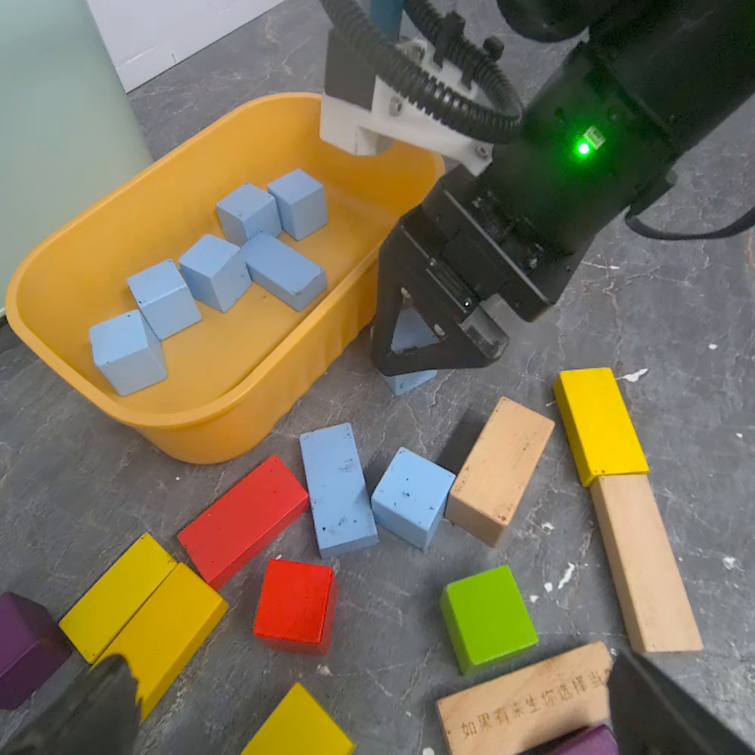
1. Which way in the image should the blue cube at (125, 343) be dragged so it ends up nearer the blue block at (327, 447), left or right? Return JSON.
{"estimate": "right"}
2. If a robot sorting these two by position mixed up its rule and ordered them right-to-left instead of left-to-right, which comes first, the blue block at (327, 447) or the blue cube at (125, 343)? Return JSON.
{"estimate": "the blue block"}
3. Pulling the yellow tray at (141, 220) to centre it in the picture: is the leading edge its left or right side? Return JSON.
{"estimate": "right"}
